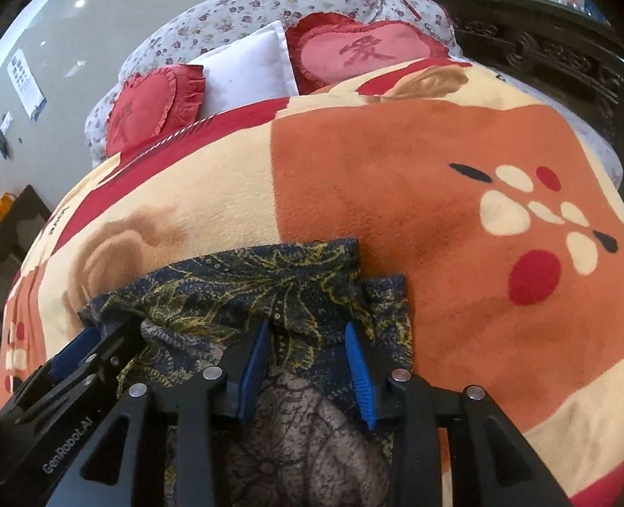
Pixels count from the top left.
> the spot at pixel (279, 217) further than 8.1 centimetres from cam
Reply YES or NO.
YES.
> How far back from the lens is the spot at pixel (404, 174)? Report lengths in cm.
12.3 centimetres.
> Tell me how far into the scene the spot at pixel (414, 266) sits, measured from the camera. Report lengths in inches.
4.2 inches.
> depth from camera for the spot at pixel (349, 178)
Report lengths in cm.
12.6 centimetres.
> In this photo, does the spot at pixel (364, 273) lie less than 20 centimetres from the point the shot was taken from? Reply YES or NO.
YES.
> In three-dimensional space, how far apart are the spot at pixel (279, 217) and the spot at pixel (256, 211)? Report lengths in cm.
1.2 centimetres.
